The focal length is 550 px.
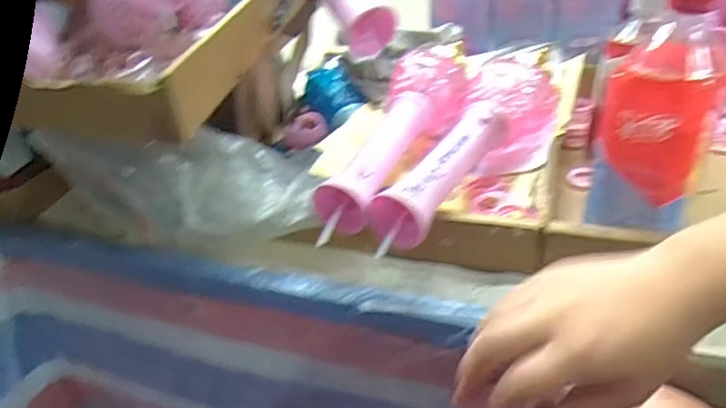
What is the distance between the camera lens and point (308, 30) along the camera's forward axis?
2.161ft

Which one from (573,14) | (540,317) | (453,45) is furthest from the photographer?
(573,14)

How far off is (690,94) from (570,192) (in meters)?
0.19

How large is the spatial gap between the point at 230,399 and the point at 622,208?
409 millimetres

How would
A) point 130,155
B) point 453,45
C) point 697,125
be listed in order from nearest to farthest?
point 697,125, point 130,155, point 453,45

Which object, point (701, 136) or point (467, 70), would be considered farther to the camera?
point (467, 70)

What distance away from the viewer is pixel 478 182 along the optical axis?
54.2 centimetres

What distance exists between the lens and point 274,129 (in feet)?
2.07

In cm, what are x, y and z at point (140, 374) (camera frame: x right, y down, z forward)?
(-23.9, 18.3, 59.5)

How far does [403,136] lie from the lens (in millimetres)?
572

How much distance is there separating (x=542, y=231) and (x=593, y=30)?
0.50 metres

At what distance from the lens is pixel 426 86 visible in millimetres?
590

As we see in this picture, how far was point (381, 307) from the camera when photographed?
0.43 meters

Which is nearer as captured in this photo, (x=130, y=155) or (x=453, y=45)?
(x=130, y=155)

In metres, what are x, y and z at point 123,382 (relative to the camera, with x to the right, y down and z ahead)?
(-0.271, 0.202, 0.628)

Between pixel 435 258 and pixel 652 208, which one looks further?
pixel 435 258

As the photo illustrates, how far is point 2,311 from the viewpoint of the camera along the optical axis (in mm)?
564

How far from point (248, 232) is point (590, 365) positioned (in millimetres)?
303

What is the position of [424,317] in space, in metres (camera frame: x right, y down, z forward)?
(0.046, 0.086, 0.420)

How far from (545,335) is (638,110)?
0.21m

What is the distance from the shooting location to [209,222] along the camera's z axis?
0.48 metres

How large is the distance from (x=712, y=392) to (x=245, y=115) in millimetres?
483

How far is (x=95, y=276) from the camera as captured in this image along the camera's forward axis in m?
0.52
